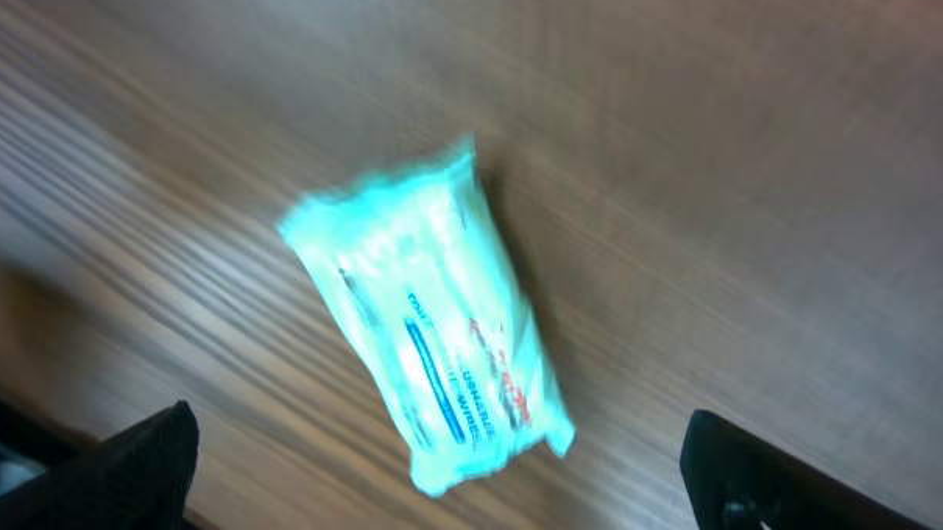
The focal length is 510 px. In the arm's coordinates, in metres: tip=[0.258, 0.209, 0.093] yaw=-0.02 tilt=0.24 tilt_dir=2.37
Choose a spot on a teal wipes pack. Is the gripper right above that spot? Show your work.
Teal wipes pack: at (393, 240)
Going straight down, the gripper lands at: (484, 286)
Offset right in the picture ≈ -0.033 m
Offset up in the picture ≈ 0.013 m
Picture right, in the arm's axes = (cos(yaw), sin(yaw)) = (cos(-0.02), sin(-0.02)) = (1.000, -0.020)
Picture up, in the arm's axes = (-sin(yaw), cos(yaw)) = (0.020, 1.000)
Move = offset right × picture right + offset up × picture up = -0.033 × (1.000, -0.020) + 0.013 × (0.020, 1.000) = (-0.033, 0.014) m
New position = tip + move = (0.258, 0.209) + (-0.033, 0.014) = (0.225, 0.223) m
Length of the move = √((-0.033)² + 0.014²) = 0.036 m
Lined up (within 0.02 m)? 0.036 ≥ 0.02, so no
